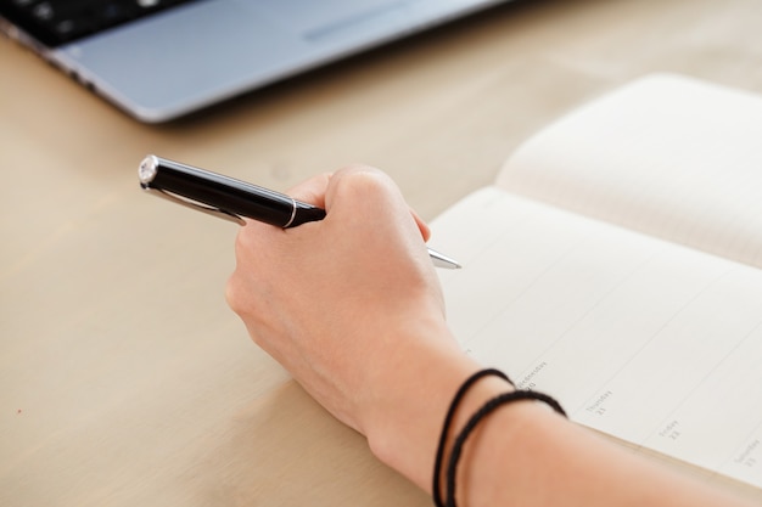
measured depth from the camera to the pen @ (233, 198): 55.8 cm
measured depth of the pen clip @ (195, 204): 56.6 cm
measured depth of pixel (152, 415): 57.7 cm
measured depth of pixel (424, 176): 71.1 cm
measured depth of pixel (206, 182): 55.2 cm
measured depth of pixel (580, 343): 57.4 cm
